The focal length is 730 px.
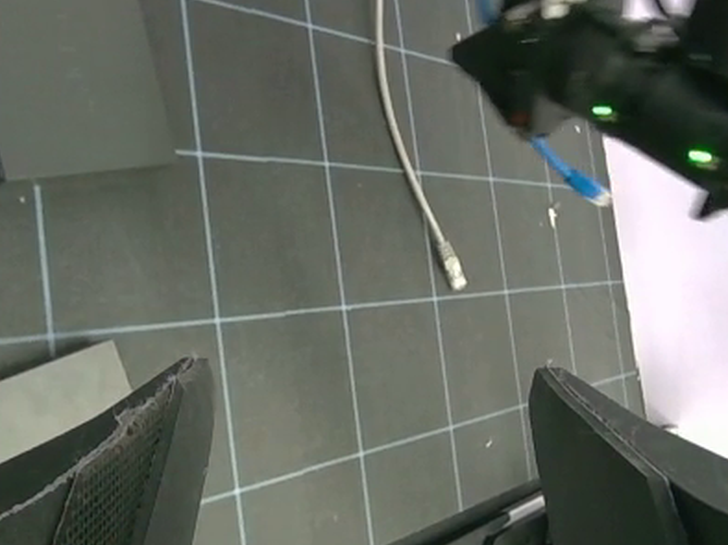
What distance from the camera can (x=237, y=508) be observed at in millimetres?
456

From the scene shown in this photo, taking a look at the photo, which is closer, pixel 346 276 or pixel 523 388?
pixel 346 276

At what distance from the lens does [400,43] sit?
63.0cm

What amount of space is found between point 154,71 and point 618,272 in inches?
23.89

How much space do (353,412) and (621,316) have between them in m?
0.441

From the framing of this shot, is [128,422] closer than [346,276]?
Yes

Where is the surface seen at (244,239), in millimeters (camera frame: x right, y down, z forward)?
(-80, -22, 490)

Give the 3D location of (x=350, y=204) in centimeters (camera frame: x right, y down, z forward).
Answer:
(-1.0, -5.3, 56.2)

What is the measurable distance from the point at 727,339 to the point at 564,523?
0.821m

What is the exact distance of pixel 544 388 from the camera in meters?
0.134

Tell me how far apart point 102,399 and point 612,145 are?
2.280 ft

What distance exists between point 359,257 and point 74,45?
0.818 ft

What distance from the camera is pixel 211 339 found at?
0.461m

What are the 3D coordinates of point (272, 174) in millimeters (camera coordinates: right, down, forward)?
(-64, -68, 513)

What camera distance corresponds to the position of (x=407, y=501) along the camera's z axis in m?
0.558

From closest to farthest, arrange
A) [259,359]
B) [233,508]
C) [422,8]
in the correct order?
[233,508]
[259,359]
[422,8]

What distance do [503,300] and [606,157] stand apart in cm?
30.0

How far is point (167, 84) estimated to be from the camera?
46.5 centimetres

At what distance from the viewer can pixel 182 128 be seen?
1.535 feet

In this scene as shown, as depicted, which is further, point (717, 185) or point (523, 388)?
point (523, 388)

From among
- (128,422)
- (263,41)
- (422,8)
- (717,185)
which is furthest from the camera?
(422,8)

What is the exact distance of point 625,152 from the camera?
88.6cm

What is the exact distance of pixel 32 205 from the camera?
0.396 metres
